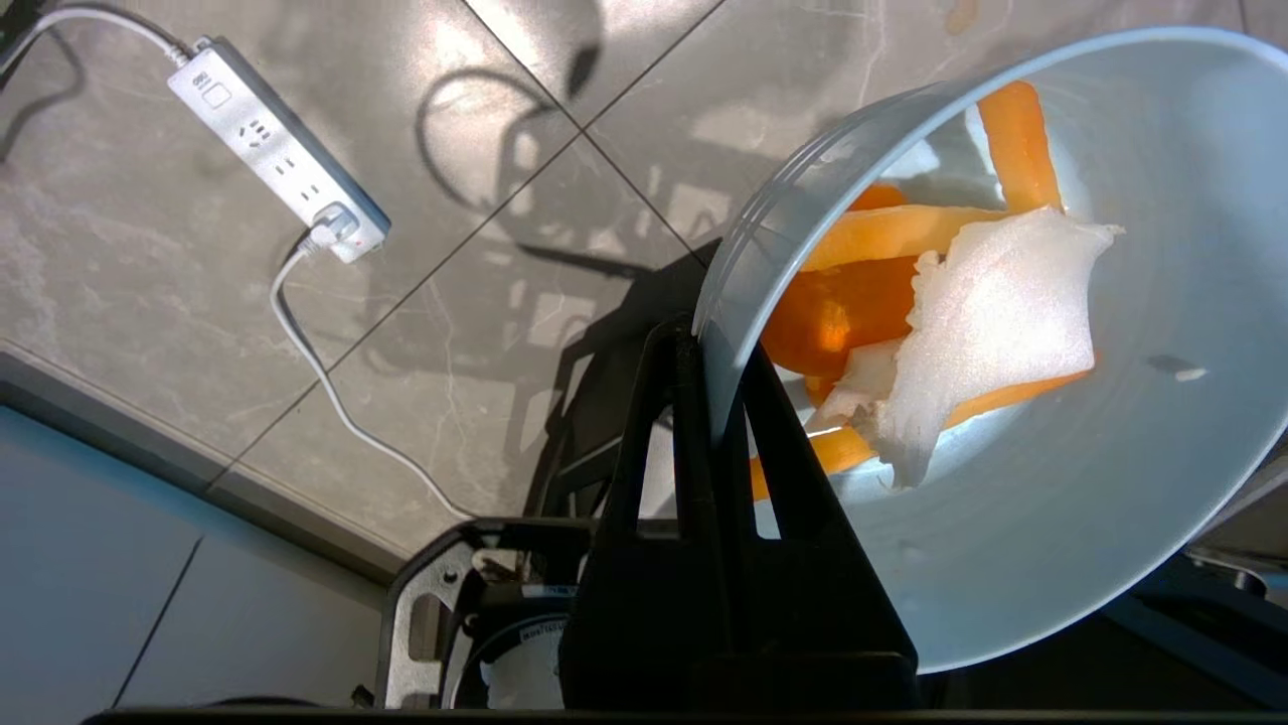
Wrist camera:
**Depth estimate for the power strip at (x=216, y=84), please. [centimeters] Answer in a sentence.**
Seen from the camera, the power strip at (x=216, y=84) lies at a depth of 56.6 cm.

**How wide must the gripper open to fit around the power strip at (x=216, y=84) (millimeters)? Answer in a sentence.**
The real-world width of the power strip at (x=216, y=84) is close to 62 mm.

